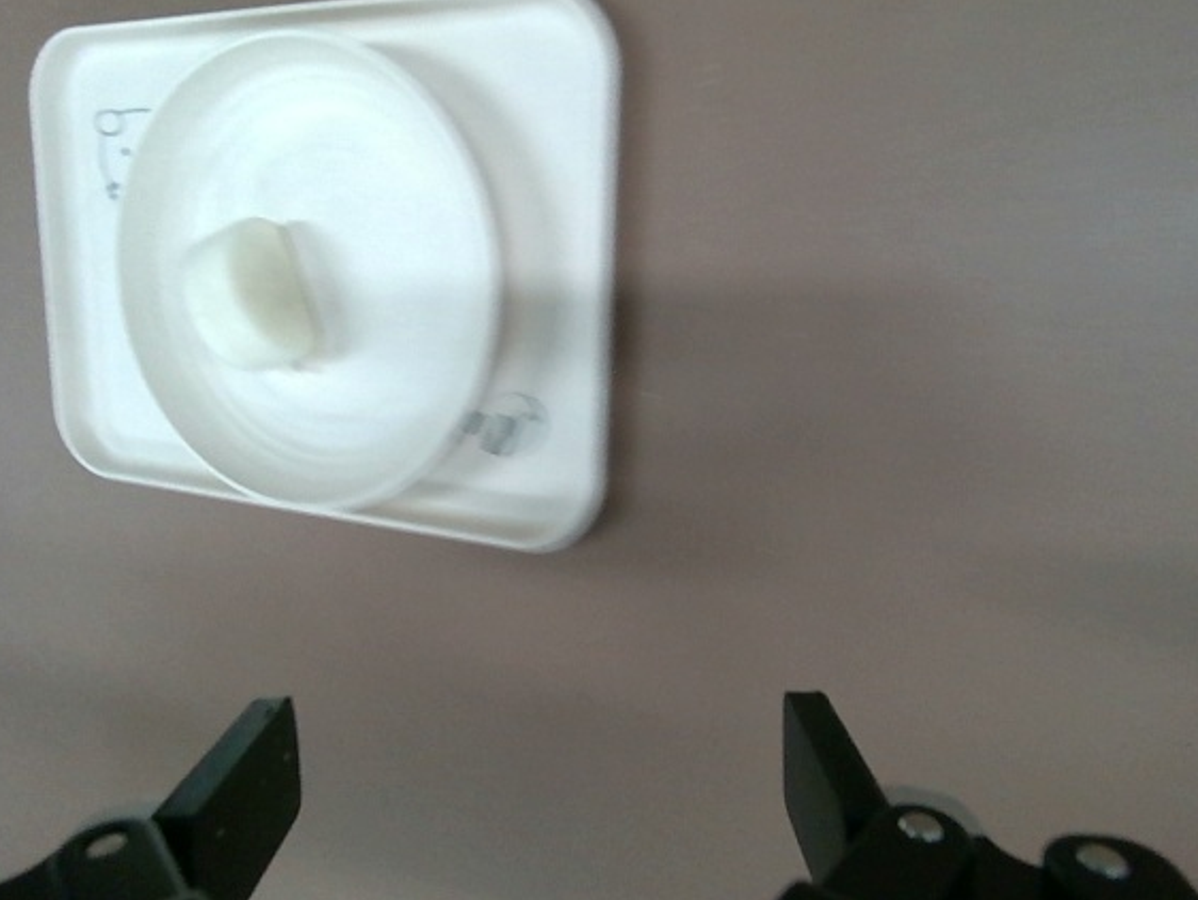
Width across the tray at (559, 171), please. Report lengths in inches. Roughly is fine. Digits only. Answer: 9
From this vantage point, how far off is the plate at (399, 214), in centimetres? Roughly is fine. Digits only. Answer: 35
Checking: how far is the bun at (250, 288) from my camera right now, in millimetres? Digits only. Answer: 339
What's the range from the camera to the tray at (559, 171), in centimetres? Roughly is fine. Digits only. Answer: 32
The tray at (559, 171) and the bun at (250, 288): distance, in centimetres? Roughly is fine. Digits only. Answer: 14
